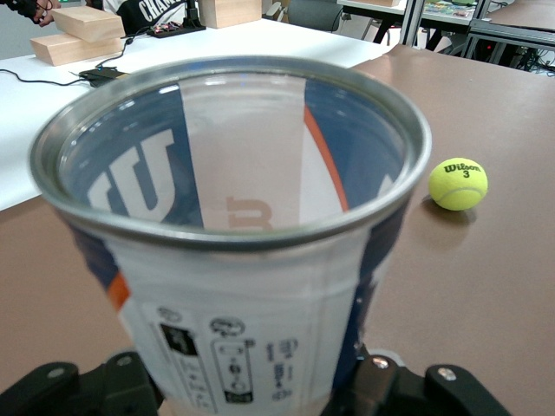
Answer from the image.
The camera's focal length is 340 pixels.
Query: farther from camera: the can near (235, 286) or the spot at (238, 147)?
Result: I'd go with the spot at (238, 147).
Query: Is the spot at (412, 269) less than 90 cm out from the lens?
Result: Yep.
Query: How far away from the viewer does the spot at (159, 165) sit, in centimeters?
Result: Close to 13.8 cm.
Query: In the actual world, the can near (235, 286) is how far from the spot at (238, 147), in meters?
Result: I get 0.091 m.
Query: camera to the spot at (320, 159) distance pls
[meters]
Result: Estimated at 0.144 m.
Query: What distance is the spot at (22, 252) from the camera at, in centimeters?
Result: Close to 35.8 cm.
